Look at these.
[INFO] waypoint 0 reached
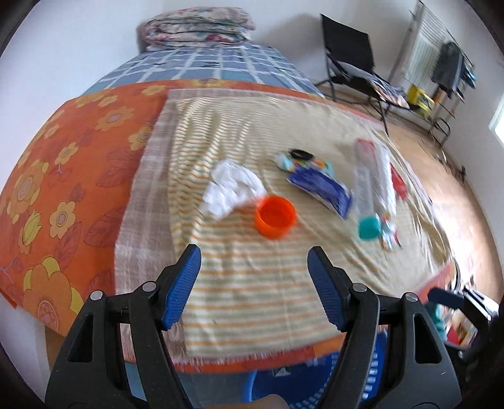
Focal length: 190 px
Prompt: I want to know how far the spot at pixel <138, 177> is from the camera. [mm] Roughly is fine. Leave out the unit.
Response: 238

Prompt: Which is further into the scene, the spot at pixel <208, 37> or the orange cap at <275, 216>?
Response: spot at pixel <208, 37>

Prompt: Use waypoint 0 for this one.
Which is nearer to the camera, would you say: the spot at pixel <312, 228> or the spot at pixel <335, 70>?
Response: spot at pixel <312, 228>

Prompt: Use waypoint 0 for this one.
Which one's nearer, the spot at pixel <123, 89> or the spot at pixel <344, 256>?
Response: spot at pixel <344, 256>

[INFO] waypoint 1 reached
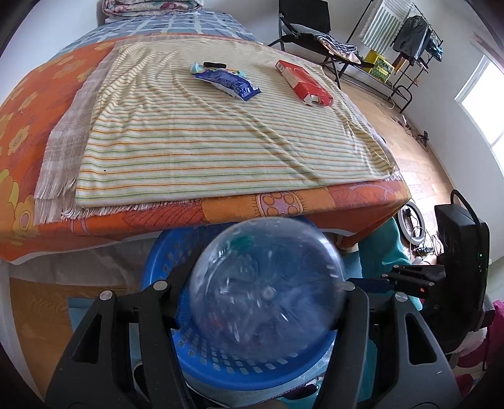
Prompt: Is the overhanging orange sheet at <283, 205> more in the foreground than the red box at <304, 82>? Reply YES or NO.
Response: YES.

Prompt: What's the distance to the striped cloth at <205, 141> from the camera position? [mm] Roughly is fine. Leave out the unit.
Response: 208

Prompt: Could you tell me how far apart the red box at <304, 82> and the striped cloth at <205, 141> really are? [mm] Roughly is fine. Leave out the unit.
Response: 265

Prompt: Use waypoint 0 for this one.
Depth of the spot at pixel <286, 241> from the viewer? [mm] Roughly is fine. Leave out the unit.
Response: 221

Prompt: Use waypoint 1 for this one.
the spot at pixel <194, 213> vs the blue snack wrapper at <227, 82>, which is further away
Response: blue snack wrapper at <227, 82>

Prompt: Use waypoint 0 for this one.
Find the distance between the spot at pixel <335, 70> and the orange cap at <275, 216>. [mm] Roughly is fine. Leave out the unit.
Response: 1305

